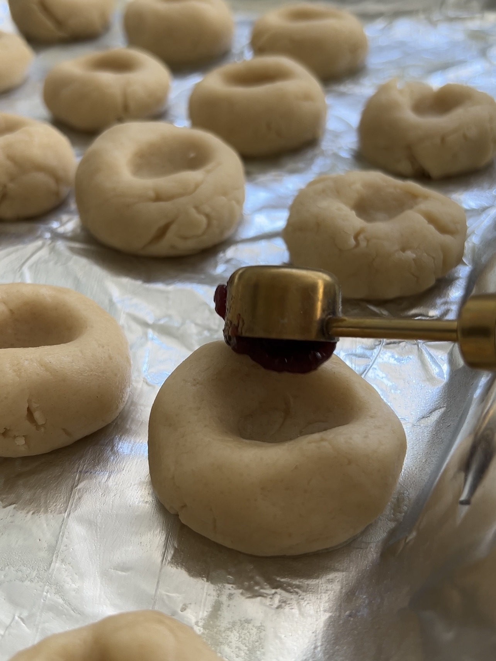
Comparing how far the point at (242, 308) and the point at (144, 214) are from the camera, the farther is the point at (144, 214).
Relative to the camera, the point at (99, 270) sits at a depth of 235 millimeters.
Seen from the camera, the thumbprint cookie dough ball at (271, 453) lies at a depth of 170 millimeters.
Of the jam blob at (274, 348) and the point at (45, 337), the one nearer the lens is the jam blob at (274, 348).
